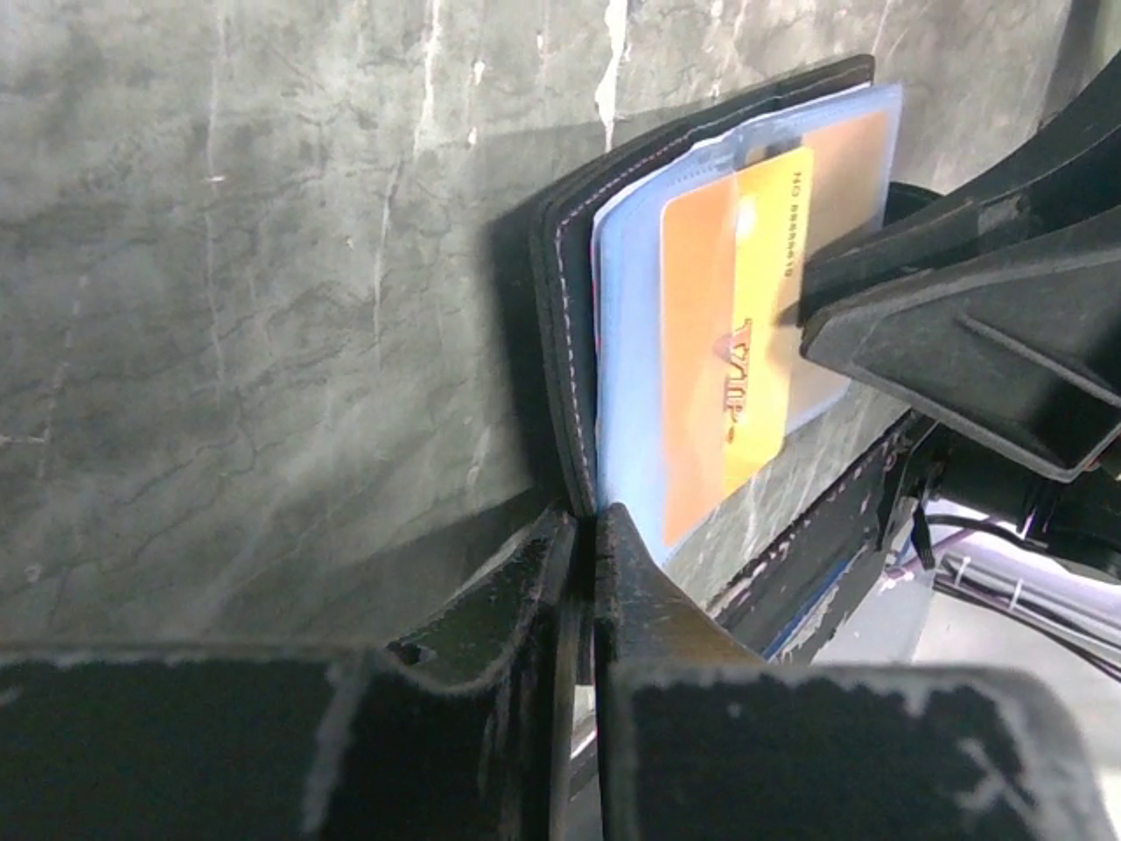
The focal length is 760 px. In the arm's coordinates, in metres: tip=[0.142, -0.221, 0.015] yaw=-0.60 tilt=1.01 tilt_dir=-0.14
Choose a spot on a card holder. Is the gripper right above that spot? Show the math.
Card holder: at (584, 191)
Spot straight below the gripper: (541, 492)
Gap right in the picture ≈ 0.001 m
Gap up in the picture ≈ 0.062 m
Picture right, in the arm's axes = (cos(yaw), sin(yaw)) = (cos(-0.60), sin(-0.60)) = (0.825, -0.565)
Picture up, in the arm's axes = (-sin(yaw), cos(yaw)) = (0.565, 0.825)
Move = gap right · picture right + gap up · picture up = 0.001 · (0.825, -0.565) + 0.062 · (0.565, 0.825) = (0.036, 0.051) m
New position = tip + move = (0.142, -0.221) + (0.036, 0.051) = (0.178, -0.170) m
Distance to move = √(0.036² + 0.051²) = 0.062 m
Lined up (within 0.02 m)? 0.062 ≥ 0.02, so no
